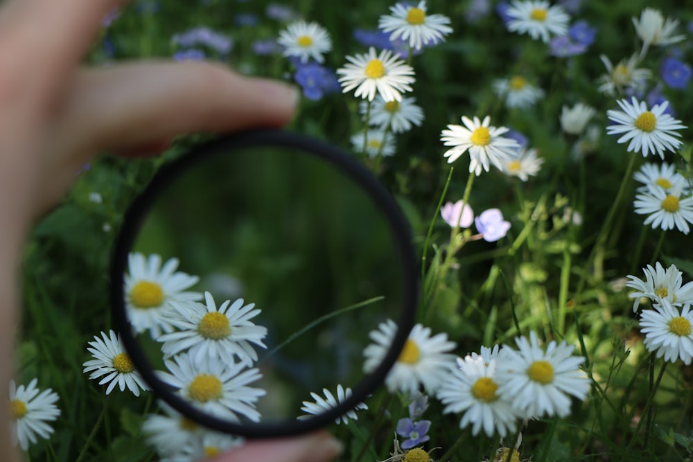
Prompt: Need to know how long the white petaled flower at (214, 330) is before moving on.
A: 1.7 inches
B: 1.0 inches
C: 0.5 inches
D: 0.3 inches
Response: B: 1.0 inches

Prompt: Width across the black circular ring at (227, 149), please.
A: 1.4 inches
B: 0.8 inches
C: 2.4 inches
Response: C: 2.4 inches

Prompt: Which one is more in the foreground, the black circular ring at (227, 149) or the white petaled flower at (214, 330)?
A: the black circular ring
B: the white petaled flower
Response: A: the black circular ring

